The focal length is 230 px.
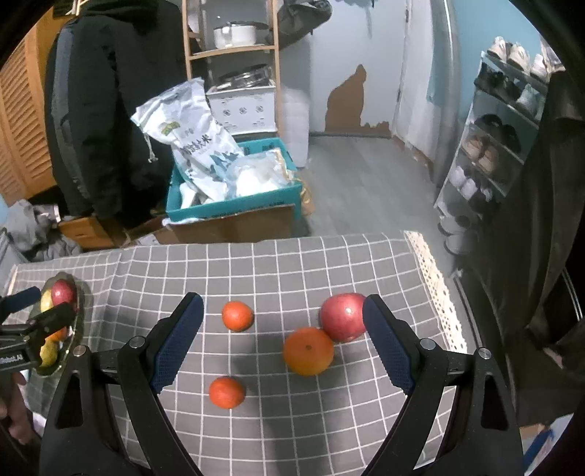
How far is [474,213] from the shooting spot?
2.615 feet

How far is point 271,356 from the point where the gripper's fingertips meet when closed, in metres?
0.208

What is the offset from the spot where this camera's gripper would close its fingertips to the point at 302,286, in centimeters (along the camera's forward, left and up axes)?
(22.7, -3.0, -4.3)

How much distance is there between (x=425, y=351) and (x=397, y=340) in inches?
0.49

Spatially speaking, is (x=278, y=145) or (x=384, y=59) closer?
(x=278, y=145)

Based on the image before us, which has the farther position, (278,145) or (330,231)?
(330,231)

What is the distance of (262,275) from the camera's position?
1.202 feet

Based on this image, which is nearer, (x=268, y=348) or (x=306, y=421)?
(x=306, y=421)

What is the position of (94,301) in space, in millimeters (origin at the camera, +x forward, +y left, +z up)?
(316, 371, -127)

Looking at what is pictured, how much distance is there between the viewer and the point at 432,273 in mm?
326

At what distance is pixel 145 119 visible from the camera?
41.5cm

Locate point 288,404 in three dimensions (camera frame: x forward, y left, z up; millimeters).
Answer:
(238, -7, -221)

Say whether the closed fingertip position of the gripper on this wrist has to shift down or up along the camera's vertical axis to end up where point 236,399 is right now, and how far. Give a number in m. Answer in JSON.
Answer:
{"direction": "down", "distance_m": 0.162}

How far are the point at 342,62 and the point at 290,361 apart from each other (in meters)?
1.625

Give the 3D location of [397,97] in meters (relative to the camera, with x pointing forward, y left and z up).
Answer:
(1.317, -0.870, 1.063)

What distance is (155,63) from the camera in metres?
0.434

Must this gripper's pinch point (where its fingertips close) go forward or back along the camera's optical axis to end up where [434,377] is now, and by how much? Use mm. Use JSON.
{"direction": "back", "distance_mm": 79}

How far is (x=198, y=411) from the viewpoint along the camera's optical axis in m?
0.223

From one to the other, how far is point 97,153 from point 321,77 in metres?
1.380

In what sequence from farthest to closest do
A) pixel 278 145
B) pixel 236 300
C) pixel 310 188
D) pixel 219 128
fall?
pixel 310 188
pixel 278 145
pixel 219 128
pixel 236 300

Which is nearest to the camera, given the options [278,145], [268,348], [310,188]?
[268,348]

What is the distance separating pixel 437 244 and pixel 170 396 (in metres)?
1.091

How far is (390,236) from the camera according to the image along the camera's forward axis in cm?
38.1

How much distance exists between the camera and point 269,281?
36.1 cm

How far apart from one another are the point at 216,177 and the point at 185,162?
0.095 metres

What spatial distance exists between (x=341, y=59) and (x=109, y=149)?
143.2 cm

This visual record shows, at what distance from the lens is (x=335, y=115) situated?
1.447m
